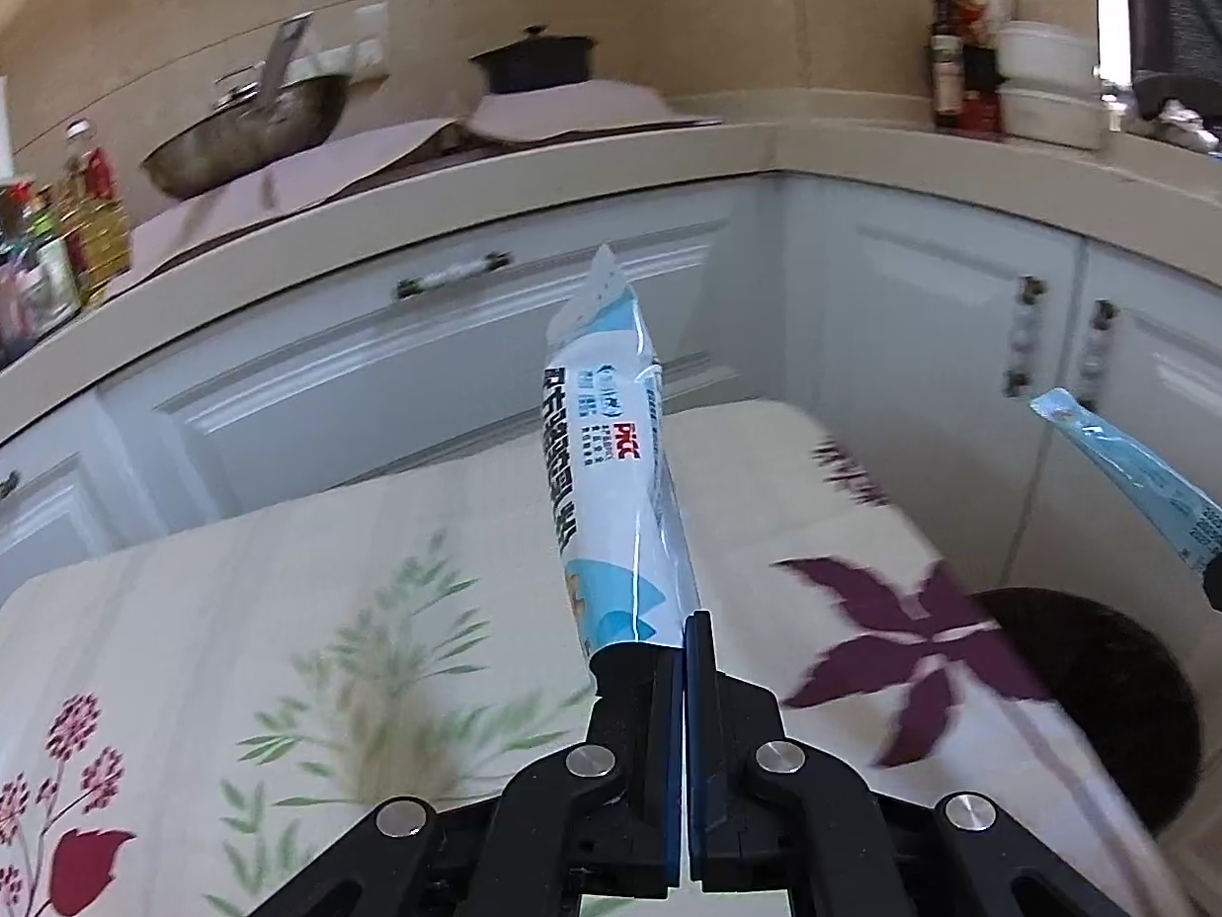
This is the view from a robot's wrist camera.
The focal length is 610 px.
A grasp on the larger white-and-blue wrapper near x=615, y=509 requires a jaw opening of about 1.1 in.
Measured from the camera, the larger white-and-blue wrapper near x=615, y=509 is 4.9 in away.
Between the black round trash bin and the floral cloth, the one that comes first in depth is the floral cloth.
